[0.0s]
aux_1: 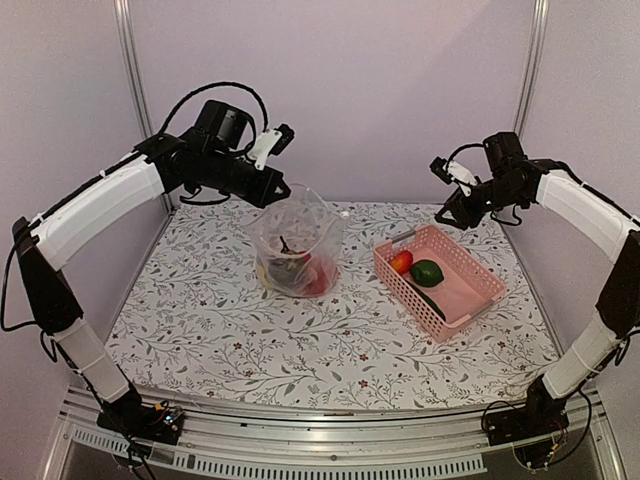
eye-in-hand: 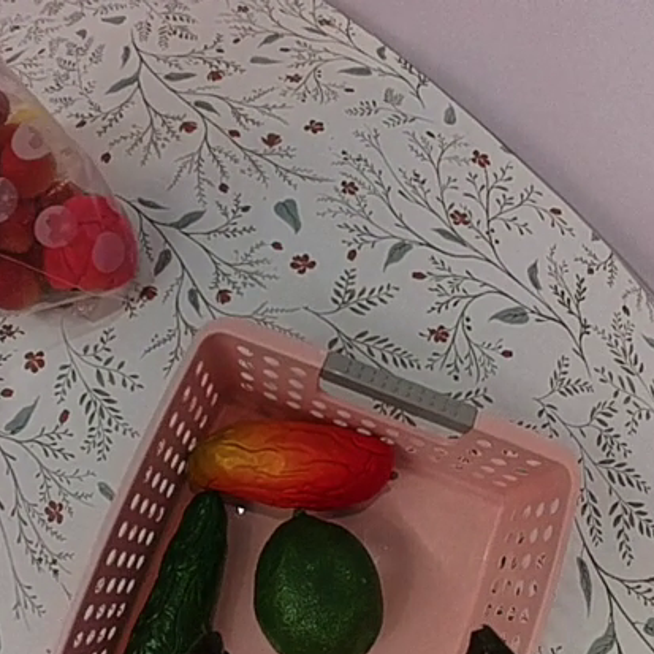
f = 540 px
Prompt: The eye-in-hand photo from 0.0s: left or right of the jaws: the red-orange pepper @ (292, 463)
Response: Left.

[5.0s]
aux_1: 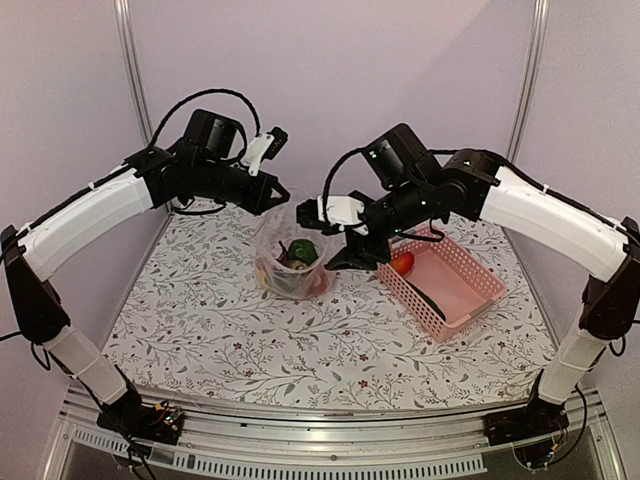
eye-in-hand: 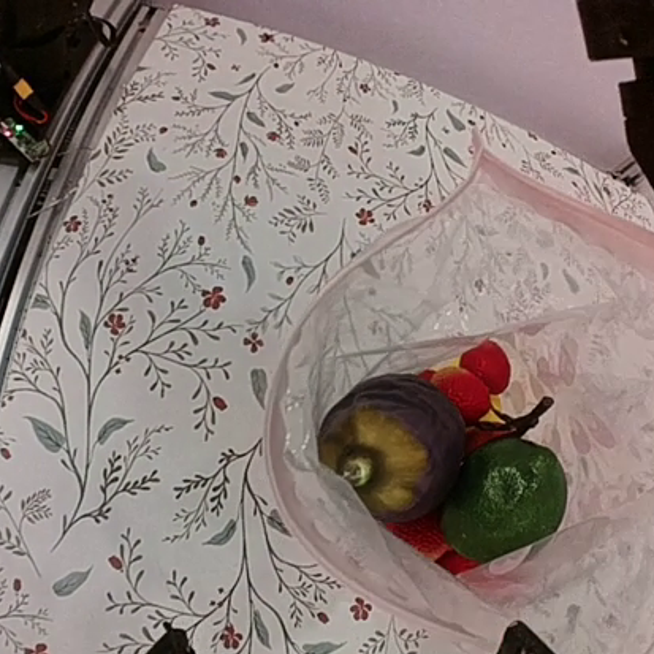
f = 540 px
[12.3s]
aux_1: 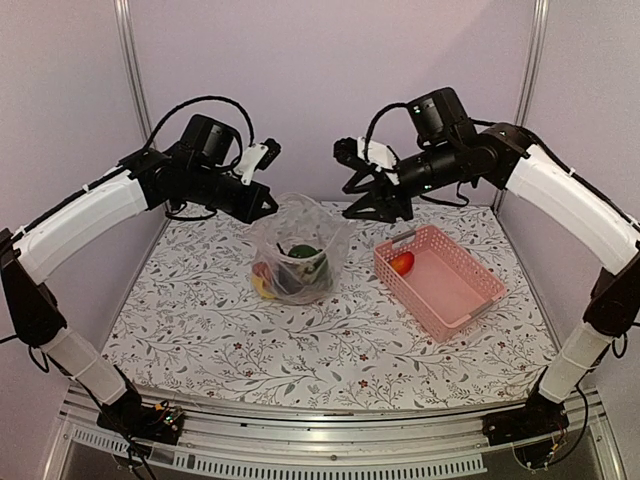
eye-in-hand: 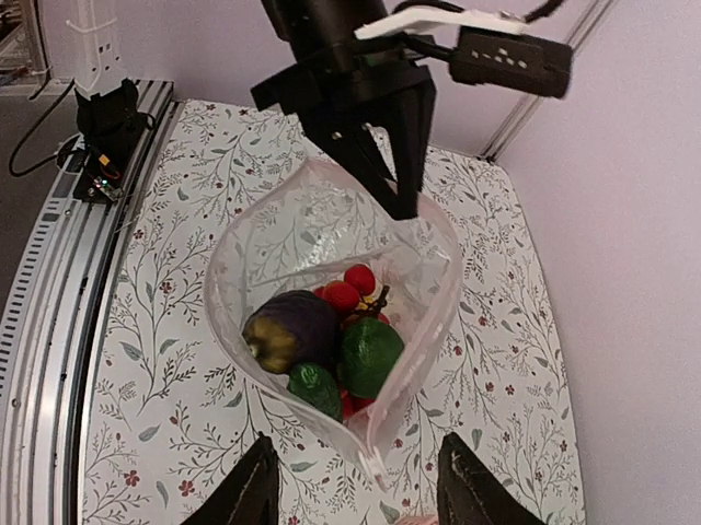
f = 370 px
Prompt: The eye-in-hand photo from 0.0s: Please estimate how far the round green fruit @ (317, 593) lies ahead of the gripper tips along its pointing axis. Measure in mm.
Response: 116 mm.

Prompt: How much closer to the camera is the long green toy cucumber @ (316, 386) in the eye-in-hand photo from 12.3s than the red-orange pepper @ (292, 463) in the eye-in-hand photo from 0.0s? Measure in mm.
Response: 41 mm.

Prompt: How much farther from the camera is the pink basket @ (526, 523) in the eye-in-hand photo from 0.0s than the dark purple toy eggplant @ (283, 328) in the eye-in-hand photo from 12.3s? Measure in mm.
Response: 39 mm.

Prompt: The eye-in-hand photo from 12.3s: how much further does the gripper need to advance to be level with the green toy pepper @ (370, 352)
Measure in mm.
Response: 188 mm.

